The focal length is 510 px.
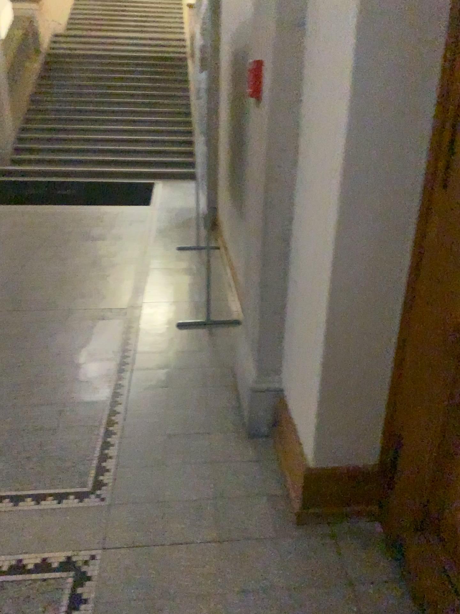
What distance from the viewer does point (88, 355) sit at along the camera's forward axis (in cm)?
298

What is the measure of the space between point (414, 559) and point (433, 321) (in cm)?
73

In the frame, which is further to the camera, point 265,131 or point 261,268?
point 261,268

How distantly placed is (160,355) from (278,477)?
119 cm

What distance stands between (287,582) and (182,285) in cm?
272

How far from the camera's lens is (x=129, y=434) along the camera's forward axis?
2.30m

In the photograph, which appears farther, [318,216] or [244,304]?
[244,304]

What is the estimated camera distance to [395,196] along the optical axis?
145 centimetres

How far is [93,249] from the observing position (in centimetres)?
494

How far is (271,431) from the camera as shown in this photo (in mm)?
2271

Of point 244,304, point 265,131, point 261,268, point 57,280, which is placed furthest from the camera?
point 57,280

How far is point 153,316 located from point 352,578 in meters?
2.23

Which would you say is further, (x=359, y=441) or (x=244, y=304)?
(x=244, y=304)

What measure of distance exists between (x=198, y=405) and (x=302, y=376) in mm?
791

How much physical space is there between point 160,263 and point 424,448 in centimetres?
339

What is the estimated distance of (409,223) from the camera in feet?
4.89

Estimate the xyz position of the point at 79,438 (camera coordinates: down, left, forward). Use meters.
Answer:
(0.62, 0.67, 2.25)

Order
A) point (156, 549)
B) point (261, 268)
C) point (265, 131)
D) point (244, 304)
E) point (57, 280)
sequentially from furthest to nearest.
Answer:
1. point (57, 280)
2. point (244, 304)
3. point (261, 268)
4. point (265, 131)
5. point (156, 549)

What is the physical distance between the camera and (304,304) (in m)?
1.84

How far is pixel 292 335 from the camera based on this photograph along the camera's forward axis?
6.72 ft

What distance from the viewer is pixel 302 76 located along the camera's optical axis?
68.1 inches

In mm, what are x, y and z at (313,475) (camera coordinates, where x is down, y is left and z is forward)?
(622, -302, 1804)

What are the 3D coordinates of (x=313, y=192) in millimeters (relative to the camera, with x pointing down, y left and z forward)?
(-363, -284, 1695)
